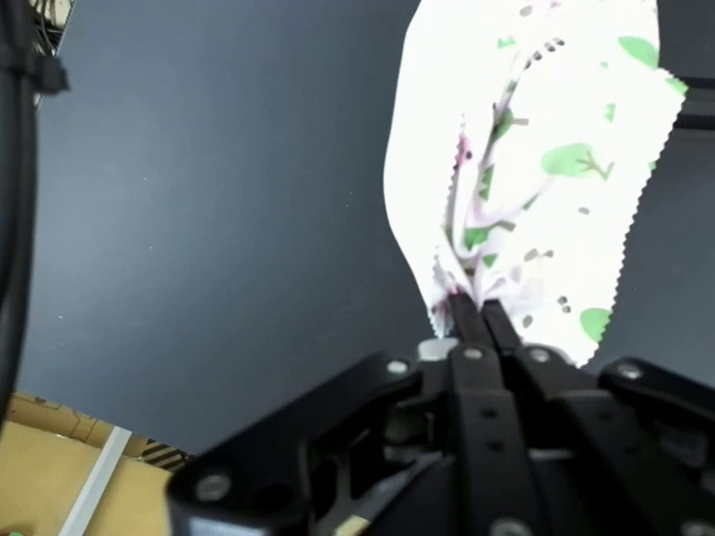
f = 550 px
Of pixel x=561, y=483 and pixel x=411, y=218, nearest the camera position is pixel x=561, y=483.
Along the camera's viewing axis, pixel x=506, y=503 is 73 mm out.
The range from the camera to pixel x=273, y=46 is 395 mm.
Pixel x=325, y=87 is at a depth of 409 mm.
A straight line from pixel x=411, y=218 to pixel x=325, y=87 would be 273 mm long.
Pixel x=599, y=208 is more remote from the camera than pixel x=685, y=429 by 59 mm.
Going straight from pixel x=273, y=46 to pixel x=561, y=483 covers 375 mm.
